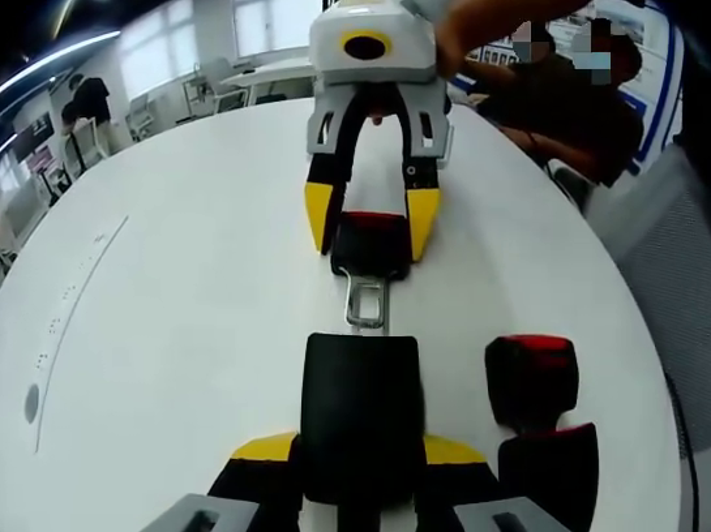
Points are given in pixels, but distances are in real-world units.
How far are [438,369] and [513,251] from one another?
0.128m

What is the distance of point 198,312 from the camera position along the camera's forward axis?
6.43 inches

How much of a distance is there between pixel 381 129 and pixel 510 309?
0.318 m

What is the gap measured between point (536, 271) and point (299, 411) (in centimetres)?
19.9

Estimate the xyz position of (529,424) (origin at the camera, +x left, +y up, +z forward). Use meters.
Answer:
(-0.086, -0.074, 0.099)

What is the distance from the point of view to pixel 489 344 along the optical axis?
136mm

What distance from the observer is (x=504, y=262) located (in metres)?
0.193

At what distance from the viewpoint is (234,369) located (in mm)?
137

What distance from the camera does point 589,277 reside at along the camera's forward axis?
7.32 inches

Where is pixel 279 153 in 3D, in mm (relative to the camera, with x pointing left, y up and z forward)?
(94, 145, 321)

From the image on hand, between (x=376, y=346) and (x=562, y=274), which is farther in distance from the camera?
(x=562, y=274)

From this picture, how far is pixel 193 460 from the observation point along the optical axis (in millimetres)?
99

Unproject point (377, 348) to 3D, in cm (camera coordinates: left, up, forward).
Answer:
(-0.9, -3.4, 11.1)

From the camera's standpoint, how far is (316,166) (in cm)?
18.2

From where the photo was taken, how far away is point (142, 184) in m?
0.317

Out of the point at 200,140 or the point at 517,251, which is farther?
the point at 200,140

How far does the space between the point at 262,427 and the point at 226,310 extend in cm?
8.0

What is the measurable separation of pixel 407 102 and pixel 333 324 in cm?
15.7

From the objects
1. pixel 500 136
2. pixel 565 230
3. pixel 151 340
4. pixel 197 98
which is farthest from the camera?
pixel 197 98

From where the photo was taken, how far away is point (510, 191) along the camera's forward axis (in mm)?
268

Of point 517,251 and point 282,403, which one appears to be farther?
point 517,251

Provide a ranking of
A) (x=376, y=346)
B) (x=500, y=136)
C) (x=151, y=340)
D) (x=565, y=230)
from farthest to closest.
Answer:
(x=500, y=136) > (x=565, y=230) > (x=151, y=340) > (x=376, y=346)

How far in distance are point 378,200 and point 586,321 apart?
20.3cm
